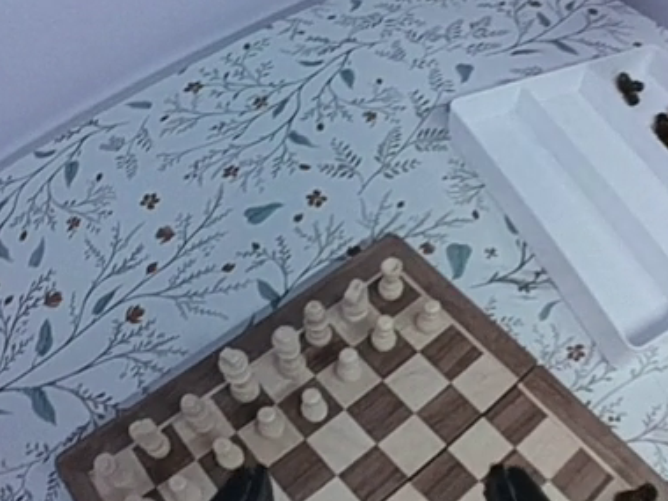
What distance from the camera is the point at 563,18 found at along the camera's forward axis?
0.628m

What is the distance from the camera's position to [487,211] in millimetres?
474

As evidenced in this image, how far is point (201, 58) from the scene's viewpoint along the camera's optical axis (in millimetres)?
599

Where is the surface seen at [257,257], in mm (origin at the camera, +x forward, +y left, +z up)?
(457, 58, -6)

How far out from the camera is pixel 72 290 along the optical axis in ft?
1.457

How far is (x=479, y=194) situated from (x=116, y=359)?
12.30 inches

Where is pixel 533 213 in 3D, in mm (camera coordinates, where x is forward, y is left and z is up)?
(426, -147, 26)

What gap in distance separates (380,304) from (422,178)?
0.141 meters

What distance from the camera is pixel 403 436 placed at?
0.350m

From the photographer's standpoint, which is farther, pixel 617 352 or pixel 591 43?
pixel 591 43

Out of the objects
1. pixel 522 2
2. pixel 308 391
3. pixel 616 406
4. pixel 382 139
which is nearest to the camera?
pixel 308 391

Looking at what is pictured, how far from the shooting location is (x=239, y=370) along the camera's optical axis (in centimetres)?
33.1

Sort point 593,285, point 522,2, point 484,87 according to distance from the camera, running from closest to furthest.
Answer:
point 593,285, point 484,87, point 522,2

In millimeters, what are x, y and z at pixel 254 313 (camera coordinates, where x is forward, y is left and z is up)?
(430, 58, -46)

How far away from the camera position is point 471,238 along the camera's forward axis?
18.09 inches

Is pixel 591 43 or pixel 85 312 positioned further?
pixel 591 43

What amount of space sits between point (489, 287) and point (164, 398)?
0.795 ft

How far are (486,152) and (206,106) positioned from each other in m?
0.269

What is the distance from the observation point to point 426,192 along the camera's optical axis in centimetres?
48.7

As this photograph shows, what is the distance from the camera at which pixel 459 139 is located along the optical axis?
0.499 metres

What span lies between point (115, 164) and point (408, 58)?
307mm

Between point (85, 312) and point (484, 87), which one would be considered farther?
point (484, 87)
